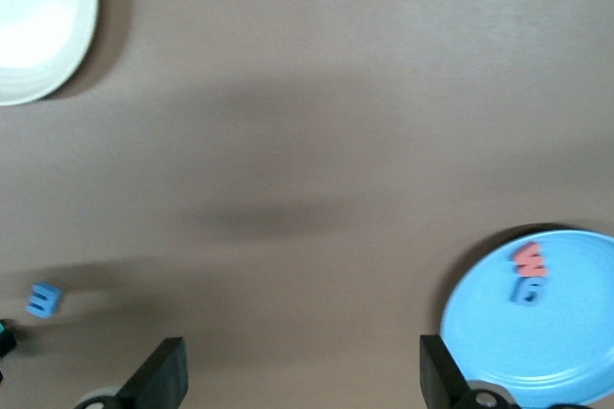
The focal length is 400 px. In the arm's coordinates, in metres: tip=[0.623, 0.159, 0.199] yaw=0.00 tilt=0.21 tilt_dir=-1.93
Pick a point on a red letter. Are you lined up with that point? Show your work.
Red letter: pixel (531, 255)
Spot straight below the gripper: (332, 193)
Offset right in the image ~ 0.180 m
Offset up in the image ~ -0.056 m
Image right, in the arm's axes = (cos(yaw), sin(yaw)) = (cos(0.00), sin(0.00)) = (1.000, 0.000)
Image up, in the arm's axes = (-sin(yaw), cos(yaw)) = (0.000, 1.000)
Move = offset right * image right + offset up * image up = 0.180 * (1.000, 0.000) + (-0.056) * (0.000, 1.000) = (0.180, -0.056) m
Goal = tip + move = (0.623, 0.159) + (0.180, -0.056) = (0.803, 0.103) m
Distance to move = sqrt(0.180**2 + (-0.056)**2) = 0.189 m
Lined up (within 0.02 m)? 0.189 >= 0.02, so no
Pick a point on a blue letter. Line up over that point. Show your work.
Blue letter: pixel (528, 288)
Spot straight below the gripper: (332, 193)
Offset right in the image ~ 0.182 m
Offset up in the image ~ -0.089 m
Image right, in the arm's axes = (cos(yaw), sin(yaw)) = (cos(0.00), sin(0.00)) = (1.000, 0.000)
Image up, in the arm's axes = (-sin(yaw), cos(yaw)) = (0.000, 1.000)
Move = offset right * image right + offset up * image up = 0.182 * (1.000, 0.000) + (-0.089) * (0.000, 1.000) = (0.182, -0.089) m
Goal = tip + move = (0.623, 0.159) + (0.182, -0.089) = (0.805, 0.070) m
Distance to move = sqrt(0.182**2 + (-0.089)**2) = 0.203 m
Lined up before moving (within 0.02 m)? 0.203 >= 0.02, so no
